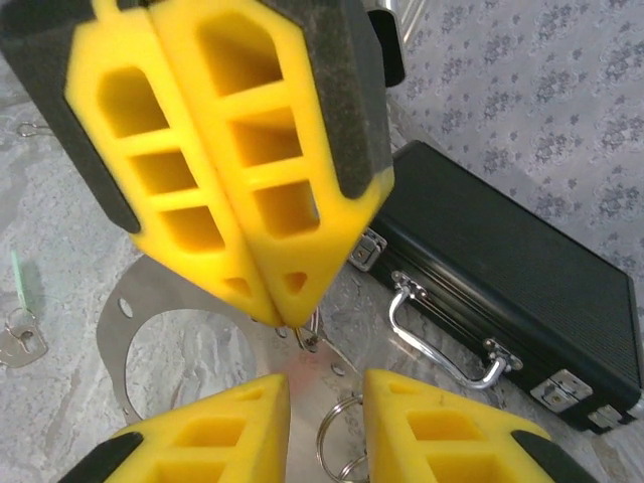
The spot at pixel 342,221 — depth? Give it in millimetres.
64 millimeters

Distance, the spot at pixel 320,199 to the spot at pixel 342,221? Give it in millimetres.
5 millimeters

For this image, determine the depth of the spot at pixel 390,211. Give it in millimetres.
349 millimeters

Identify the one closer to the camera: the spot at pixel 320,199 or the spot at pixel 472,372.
The spot at pixel 320,199

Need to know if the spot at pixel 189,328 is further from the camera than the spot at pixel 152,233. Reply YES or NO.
YES

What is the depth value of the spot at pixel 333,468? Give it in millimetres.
241 millimeters

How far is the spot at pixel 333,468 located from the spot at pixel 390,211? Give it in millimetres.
206 millimeters

